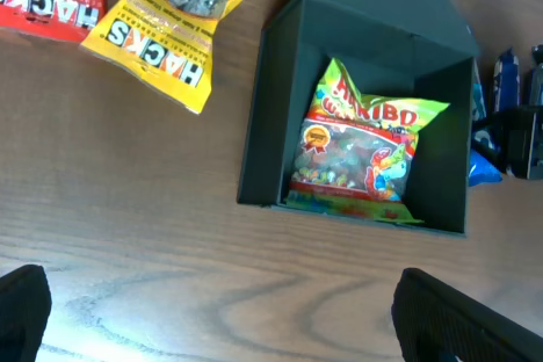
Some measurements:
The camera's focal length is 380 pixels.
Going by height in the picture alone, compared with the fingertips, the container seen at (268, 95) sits higher.
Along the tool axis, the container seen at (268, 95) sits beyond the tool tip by 25.8 centimeters.
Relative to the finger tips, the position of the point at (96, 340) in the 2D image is lower.
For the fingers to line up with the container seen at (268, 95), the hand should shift 4.5 centimeters to the right.
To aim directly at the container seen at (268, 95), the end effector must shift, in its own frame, down.
